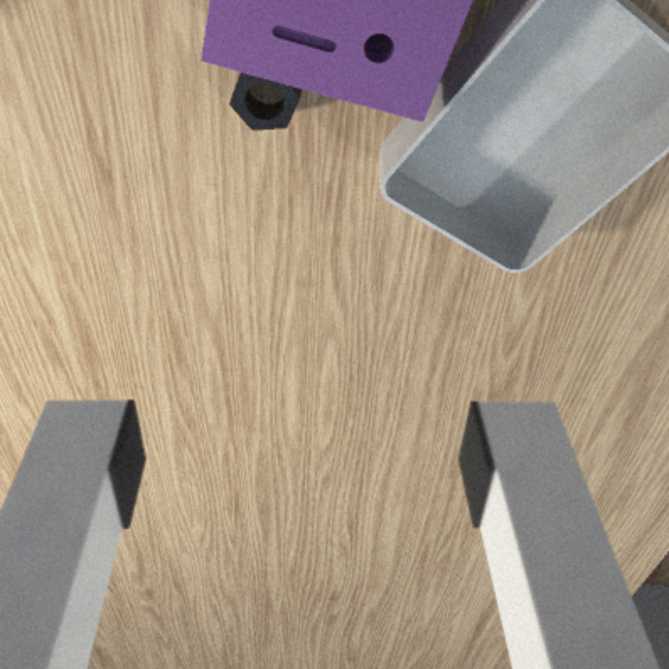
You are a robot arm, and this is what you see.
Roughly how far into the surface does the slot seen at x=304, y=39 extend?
4 mm
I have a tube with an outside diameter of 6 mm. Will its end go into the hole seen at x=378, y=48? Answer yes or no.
Yes
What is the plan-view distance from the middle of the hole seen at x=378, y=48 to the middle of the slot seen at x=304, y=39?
33 mm
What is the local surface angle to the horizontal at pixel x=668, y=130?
90 deg
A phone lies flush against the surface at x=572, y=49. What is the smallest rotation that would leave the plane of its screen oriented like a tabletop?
0 deg
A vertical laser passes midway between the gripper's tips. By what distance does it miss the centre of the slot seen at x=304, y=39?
25 mm
